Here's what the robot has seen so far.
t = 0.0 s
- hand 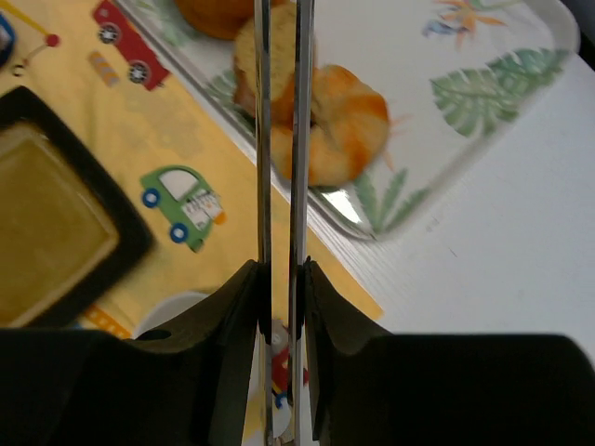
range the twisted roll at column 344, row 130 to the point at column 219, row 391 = 25.1 cm
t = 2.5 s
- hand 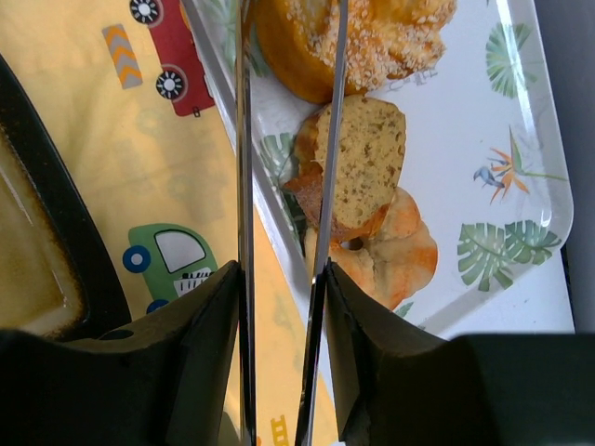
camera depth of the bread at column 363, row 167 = 25.5 cm
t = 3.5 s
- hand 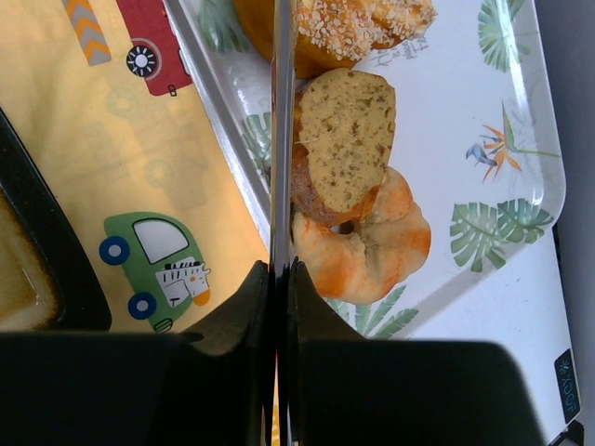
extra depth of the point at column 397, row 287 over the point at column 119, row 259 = 9.3 cm
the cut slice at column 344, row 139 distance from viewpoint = 24.2 cm
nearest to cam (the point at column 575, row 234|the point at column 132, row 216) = the point at column 132, row 216
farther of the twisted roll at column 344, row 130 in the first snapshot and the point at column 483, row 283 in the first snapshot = the point at column 483, row 283 in the first snapshot
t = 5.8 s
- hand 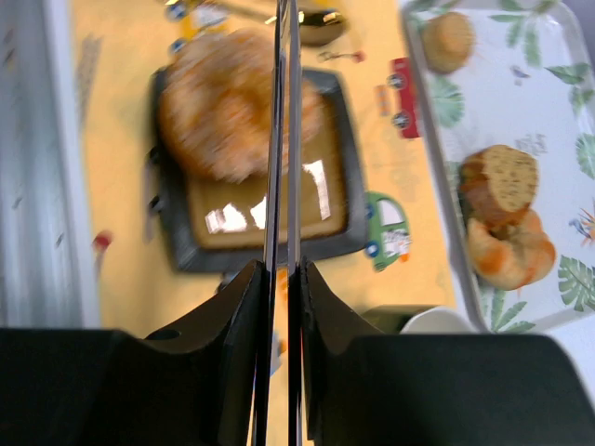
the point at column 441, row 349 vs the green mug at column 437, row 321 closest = the point at column 441, row 349
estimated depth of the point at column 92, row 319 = 30.5 cm
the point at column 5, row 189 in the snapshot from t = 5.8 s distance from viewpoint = 29.9 cm
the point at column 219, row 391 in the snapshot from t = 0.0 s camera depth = 7.8 cm
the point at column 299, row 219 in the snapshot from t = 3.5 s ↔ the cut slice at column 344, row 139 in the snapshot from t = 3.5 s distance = 6.3 cm
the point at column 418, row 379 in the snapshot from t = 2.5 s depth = 4.5 cm
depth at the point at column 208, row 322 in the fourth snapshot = 8.4 cm
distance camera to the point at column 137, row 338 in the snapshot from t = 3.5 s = 3.4 cm
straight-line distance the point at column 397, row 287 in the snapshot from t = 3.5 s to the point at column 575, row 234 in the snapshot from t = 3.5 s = 25.0 cm
